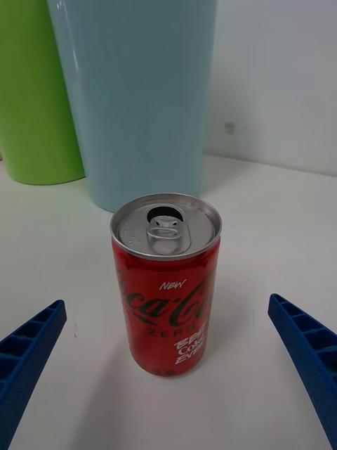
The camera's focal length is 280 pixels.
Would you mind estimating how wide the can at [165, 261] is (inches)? Around 1.9 in.
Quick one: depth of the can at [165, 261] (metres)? Around 0.114 m.
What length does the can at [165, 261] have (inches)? Around 4.3 in.
